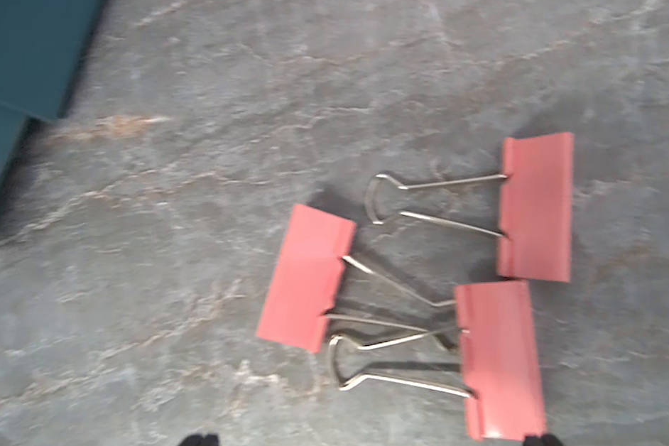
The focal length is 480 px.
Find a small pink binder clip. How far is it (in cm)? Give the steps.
Location: (539, 160)
Edge pixels: (364, 202), (570, 207)
Span in the image = sqrt((570 - 364)**2 + (207 - 202)**2) = 206 px
Real span ~ 8.0 cm
Depth = focal length * real span / span in the image = 480 * 8.0 / 206 = 18.6 cm
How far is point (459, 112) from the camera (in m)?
0.20
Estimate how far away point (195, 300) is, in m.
0.21
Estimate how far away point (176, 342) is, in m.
0.21
